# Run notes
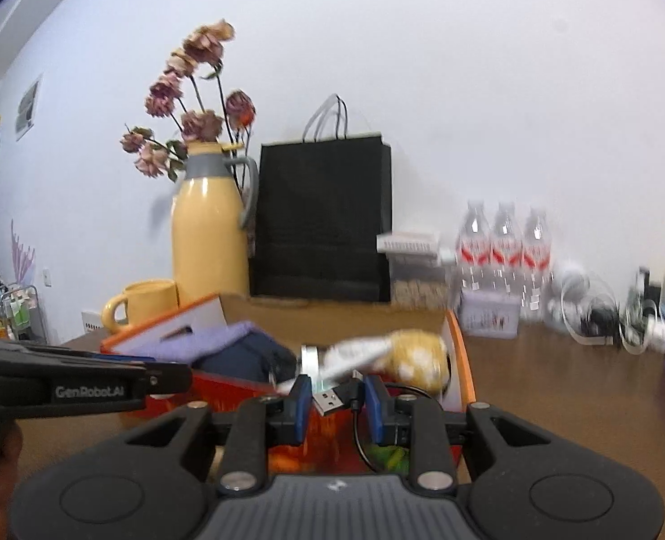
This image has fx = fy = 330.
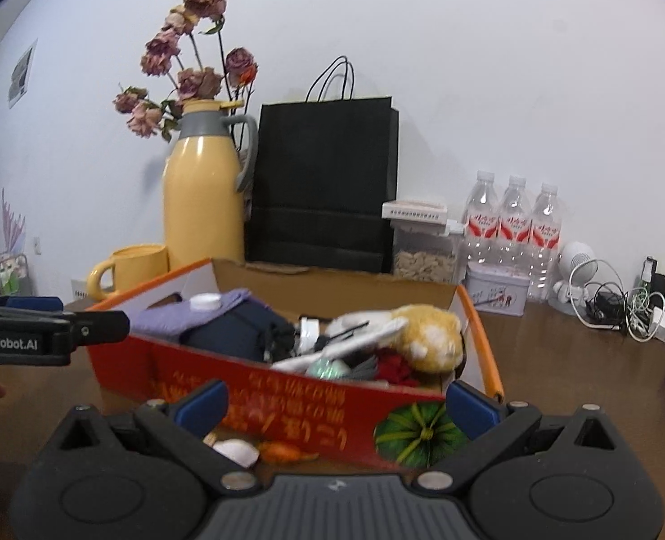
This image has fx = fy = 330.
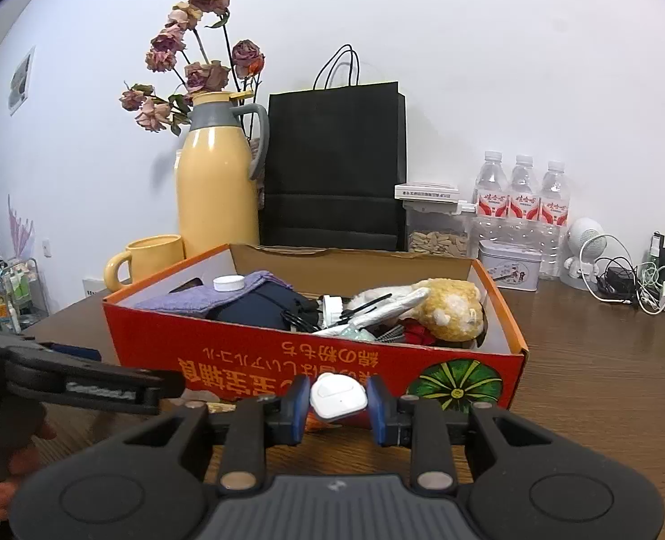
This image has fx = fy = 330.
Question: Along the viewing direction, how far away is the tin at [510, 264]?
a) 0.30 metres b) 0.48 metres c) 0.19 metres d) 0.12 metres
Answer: b)

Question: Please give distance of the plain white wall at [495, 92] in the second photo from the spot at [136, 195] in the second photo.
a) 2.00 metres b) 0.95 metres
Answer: b)

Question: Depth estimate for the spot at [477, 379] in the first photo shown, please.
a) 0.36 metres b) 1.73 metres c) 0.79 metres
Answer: a)

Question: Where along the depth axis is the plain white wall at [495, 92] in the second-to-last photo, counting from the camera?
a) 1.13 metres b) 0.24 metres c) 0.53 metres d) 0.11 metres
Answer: c)

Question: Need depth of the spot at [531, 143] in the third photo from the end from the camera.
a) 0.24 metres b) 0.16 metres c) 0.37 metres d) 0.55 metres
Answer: d)

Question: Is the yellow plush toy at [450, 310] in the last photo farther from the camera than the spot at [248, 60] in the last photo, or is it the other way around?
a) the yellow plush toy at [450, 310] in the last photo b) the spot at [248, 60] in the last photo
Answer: b)

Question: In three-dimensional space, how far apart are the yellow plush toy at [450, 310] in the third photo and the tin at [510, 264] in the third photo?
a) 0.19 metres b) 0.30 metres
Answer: b)

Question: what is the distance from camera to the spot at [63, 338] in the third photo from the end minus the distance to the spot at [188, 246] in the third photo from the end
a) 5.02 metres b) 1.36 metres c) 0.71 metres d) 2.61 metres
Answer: c)

